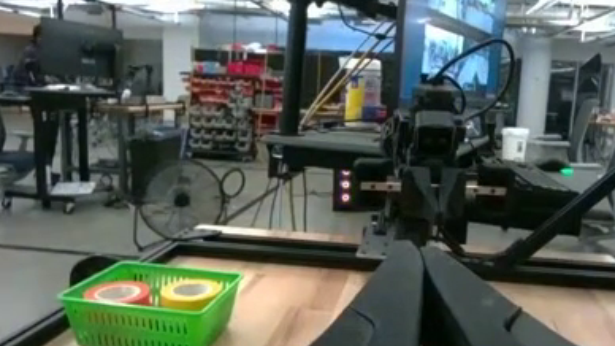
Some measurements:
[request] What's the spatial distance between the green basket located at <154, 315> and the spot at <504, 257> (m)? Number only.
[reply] 0.39
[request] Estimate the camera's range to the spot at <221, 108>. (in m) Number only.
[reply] 3.86
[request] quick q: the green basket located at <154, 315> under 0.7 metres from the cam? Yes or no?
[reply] yes
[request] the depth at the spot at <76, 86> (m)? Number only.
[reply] 3.58
